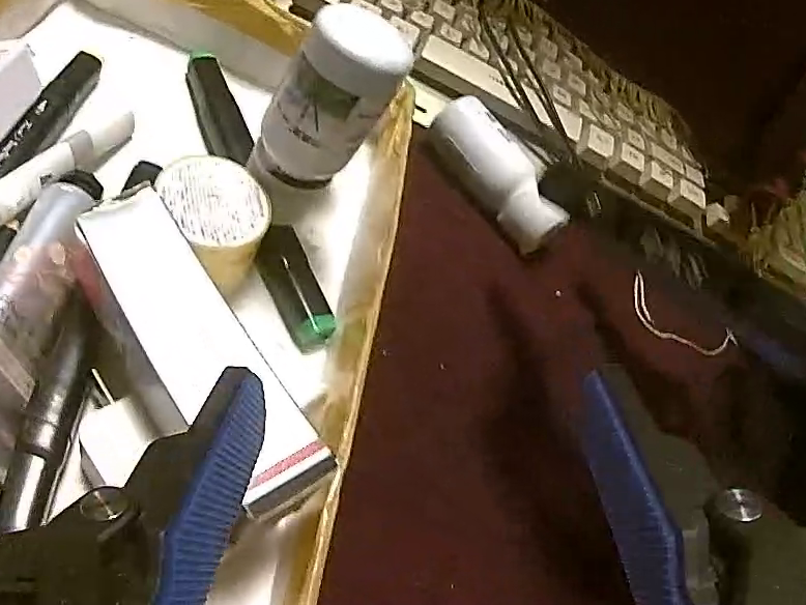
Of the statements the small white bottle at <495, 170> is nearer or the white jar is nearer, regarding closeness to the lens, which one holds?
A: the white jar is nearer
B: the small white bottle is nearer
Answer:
A
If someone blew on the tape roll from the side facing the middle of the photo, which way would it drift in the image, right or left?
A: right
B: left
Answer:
B
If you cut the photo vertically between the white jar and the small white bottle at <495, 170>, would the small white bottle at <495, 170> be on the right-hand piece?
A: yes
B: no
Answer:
A
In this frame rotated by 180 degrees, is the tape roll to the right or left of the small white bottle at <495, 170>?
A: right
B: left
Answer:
A
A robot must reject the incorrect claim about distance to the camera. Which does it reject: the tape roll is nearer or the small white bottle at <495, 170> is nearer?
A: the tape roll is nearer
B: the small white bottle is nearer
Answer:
B
